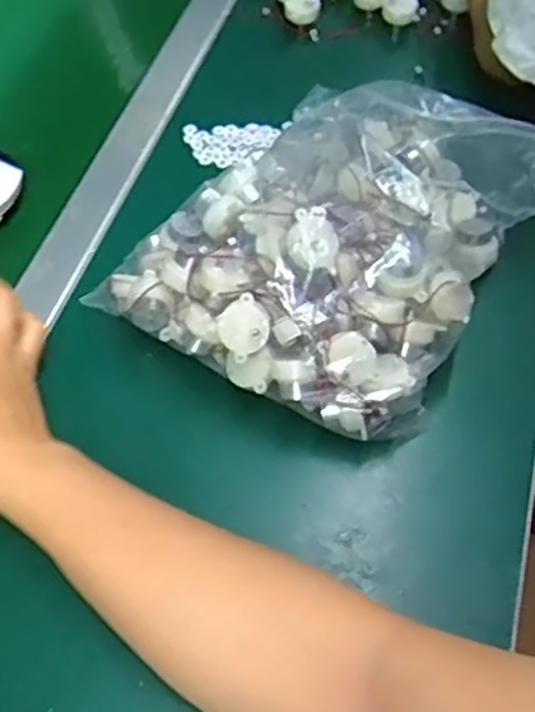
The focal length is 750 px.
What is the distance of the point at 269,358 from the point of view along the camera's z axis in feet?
1.551

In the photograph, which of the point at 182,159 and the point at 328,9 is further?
the point at 328,9

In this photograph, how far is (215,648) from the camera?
0.373 meters

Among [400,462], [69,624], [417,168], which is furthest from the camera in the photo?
[417,168]

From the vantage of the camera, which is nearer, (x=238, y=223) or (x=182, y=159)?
(x=238, y=223)

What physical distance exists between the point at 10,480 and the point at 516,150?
41.6 centimetres

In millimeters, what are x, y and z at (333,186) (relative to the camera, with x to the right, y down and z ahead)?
(49, -127, 565)

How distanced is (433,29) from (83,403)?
508 mm

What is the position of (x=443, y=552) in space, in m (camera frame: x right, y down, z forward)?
(0.104, 0.116, 0.444)

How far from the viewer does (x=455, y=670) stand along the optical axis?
340 mm

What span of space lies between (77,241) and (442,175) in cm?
29.1

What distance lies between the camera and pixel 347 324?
0.466 metres

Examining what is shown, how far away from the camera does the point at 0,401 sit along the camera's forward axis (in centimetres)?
44.8

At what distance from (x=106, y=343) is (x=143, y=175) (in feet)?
0.571

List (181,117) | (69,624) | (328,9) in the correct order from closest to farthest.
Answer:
(69,624) < (181,117) < (328,9)

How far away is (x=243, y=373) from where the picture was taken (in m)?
0.480

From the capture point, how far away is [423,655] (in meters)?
0.350

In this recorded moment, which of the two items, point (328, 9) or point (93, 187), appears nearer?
point (93, 187)

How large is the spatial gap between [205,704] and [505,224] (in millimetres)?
376

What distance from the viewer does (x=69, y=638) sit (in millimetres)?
425

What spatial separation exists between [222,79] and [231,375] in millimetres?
325

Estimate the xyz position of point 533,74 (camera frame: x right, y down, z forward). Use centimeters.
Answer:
(19.9, -21.1, 56.4)

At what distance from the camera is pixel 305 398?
46.9cm
